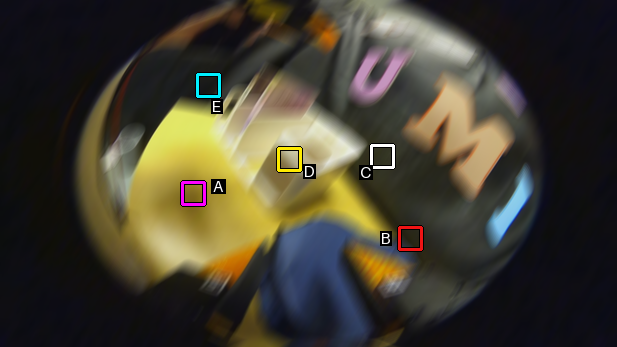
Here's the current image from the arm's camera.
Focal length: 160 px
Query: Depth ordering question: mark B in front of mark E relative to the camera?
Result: yep
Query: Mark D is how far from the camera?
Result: about 224 millimetres
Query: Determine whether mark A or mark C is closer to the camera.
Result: mark A
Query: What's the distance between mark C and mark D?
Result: about 424 millimetres
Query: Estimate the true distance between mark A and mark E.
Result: about 894 millimetres
